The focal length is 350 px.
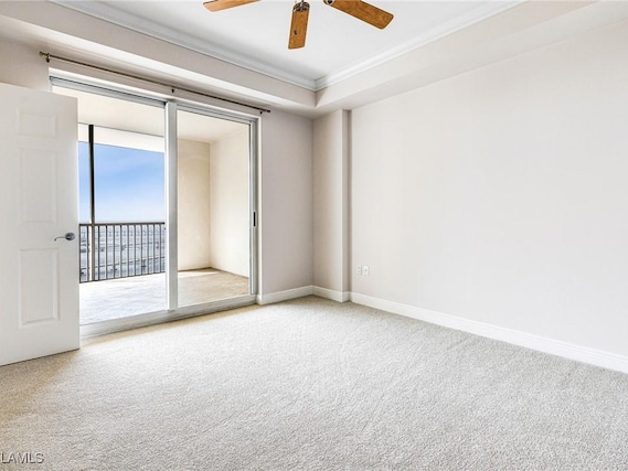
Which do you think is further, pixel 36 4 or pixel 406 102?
pixel 406 102

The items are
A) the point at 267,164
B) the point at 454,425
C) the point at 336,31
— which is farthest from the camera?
the point at 267,164

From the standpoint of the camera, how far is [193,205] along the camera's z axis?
3.96 metres

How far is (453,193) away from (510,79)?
3.57 feet

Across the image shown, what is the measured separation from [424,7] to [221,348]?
3209 mm

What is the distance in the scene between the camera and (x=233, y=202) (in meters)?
4.32

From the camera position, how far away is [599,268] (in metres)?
2.57

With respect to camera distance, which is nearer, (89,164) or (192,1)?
(192,1)

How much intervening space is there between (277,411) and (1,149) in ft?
8.81

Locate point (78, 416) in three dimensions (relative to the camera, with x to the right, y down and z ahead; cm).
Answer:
(-131, 101, 196)

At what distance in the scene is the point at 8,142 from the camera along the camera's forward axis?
259 cm

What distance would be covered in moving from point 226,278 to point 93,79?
7.93ft

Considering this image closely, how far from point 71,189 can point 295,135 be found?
106 inches

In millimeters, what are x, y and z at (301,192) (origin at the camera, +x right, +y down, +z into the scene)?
(-163, -591, 4789)

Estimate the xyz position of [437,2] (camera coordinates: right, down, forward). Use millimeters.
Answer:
(945, -1777, 2642)

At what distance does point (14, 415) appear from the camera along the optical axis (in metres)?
1.97

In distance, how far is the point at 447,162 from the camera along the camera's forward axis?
347 cm

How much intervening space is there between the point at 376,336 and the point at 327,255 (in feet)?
5.54

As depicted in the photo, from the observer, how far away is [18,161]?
8.65 feet

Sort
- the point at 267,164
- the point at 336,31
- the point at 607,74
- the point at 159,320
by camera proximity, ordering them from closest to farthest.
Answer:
the point at 607,74
the point at 336,31
the point at 159,320
the point at 267,164

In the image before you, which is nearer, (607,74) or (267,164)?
(607,74)

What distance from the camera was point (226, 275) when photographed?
4.31 m

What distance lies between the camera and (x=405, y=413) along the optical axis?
1.99 meters
